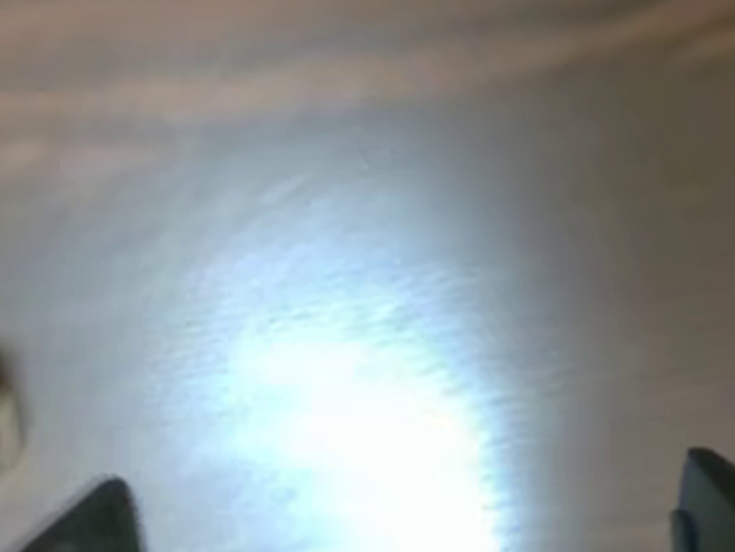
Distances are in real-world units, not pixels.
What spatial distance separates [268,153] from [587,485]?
157 millimetres

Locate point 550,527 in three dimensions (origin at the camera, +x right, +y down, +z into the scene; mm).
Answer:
(65, 88, 303)

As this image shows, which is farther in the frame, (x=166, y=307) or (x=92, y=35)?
(x=166, y=307)

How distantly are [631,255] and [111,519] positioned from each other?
0.665 feet

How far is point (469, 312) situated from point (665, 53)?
97 millimetres

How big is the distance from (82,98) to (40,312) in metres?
0.073

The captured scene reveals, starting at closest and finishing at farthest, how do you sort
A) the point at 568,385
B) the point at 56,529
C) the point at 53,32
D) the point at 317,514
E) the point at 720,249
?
the point at 56,529 < the point at 53,32 < the point at 720,249 < the point at 568,385 < the point at 317,514

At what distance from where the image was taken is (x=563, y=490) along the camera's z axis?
0.296 meters

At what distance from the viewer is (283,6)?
0.230 m

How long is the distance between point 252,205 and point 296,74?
4.2cm

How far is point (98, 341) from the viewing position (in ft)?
0.905

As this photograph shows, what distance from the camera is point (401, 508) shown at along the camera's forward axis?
301 mm

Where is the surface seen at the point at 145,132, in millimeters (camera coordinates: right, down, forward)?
(-65, -42, 246)

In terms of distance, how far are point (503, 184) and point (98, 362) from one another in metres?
0.142

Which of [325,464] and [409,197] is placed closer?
[409,197]

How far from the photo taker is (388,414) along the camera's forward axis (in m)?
0.285

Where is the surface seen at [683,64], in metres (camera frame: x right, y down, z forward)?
(0.089, -0.060, 0.234)

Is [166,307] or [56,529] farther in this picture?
[166,307]

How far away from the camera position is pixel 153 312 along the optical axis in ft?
0.889

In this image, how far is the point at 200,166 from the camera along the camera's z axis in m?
0.250

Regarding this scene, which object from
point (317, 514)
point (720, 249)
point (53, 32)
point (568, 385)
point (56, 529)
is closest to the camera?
point (56, 529)

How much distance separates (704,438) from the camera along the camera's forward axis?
285 millimetres

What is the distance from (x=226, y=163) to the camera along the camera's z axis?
25.0 centimetres
